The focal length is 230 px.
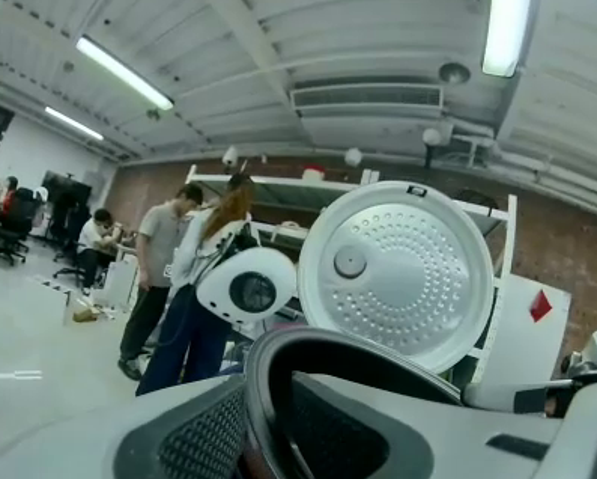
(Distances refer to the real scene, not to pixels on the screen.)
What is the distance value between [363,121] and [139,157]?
465.1 cm

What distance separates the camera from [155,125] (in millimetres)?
3242

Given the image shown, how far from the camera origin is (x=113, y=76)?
2.046 m

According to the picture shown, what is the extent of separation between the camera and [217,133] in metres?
3.233

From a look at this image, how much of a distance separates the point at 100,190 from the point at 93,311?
411.2 centimetres

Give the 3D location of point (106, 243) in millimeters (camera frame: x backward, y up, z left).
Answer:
(-2476, 2, 2633)

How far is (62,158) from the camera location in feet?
11.059

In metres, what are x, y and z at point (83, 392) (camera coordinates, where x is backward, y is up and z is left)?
(-0.816, -0.910, 1.272)

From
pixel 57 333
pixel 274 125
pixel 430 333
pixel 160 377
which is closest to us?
pixel 430 333

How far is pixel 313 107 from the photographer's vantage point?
190.9 centimetres

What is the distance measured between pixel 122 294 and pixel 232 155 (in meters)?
2.189

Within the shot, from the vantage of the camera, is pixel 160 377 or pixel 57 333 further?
pixel 57 333

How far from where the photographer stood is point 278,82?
1853mm

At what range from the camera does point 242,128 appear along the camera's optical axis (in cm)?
300.2

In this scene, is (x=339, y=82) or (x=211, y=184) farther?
(x=211, y=184)

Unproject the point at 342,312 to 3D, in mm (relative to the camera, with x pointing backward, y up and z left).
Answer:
(-293, -96, -59)

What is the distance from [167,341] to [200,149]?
331.2 cm

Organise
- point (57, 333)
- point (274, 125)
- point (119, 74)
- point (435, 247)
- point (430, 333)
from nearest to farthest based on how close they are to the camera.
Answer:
point (430, 333) < point (435, 247) < point (57, 333) < point (119, 74) < point (274, 125)

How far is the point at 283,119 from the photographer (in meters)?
2.626

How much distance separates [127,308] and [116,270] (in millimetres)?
492

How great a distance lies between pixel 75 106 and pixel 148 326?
14.335ft

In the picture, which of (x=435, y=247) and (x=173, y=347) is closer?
(x=435, y=247)

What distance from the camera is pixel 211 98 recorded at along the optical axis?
2.457 metres
